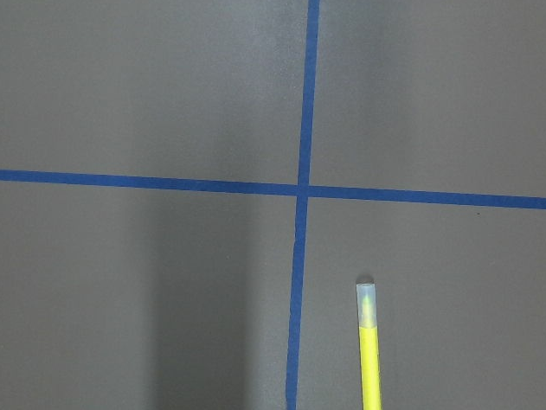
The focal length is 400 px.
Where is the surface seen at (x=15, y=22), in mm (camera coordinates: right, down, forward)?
(-241, -170, 370)

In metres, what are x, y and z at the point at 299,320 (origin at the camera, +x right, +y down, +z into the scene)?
(0.024, 0.102, 0.354)

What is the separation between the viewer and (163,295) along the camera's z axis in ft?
1.180

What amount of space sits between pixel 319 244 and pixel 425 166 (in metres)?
0.115

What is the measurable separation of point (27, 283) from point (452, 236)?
385 mm

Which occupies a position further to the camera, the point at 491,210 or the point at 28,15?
the point at 28,15

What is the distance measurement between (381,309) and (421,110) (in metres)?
0.179

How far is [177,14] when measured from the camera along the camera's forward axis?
0.363 meters

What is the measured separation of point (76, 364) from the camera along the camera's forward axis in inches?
14.26

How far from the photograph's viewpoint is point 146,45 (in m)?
0.364

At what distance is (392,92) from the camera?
1.158 feet

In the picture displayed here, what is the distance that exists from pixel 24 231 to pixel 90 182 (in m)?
0.076

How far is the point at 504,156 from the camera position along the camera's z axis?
1.140ft

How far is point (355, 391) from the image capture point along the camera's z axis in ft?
1.152

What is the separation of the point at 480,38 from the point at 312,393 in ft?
1.139

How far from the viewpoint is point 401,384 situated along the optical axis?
349 mm

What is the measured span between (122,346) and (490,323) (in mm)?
326

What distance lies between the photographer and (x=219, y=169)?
359 mm

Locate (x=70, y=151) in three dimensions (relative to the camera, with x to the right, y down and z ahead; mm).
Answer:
(-186, -49, 366)
